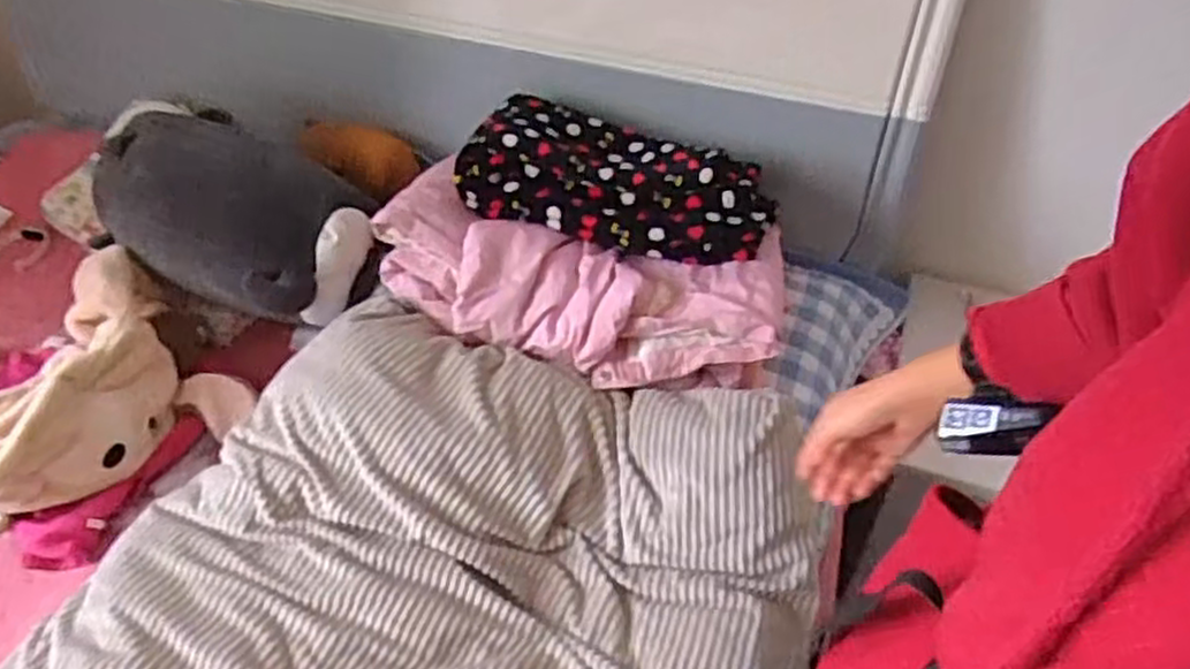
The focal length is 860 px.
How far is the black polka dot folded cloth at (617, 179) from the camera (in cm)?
110.2
